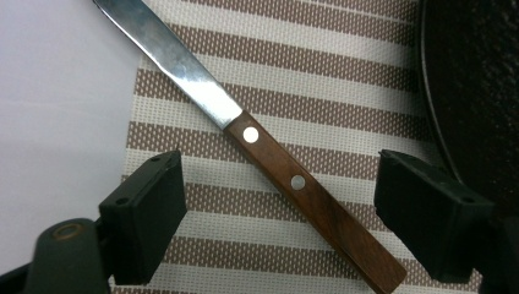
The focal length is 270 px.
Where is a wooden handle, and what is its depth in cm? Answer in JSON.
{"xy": [358, 246], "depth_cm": 9.8}
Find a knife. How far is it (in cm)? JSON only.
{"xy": [338, 226], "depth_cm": 9.7}
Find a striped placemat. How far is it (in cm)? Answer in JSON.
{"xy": [309, 58], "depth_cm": 12.6}
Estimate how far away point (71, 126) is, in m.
0.110
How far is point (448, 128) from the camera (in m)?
0.109
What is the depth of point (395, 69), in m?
0.131
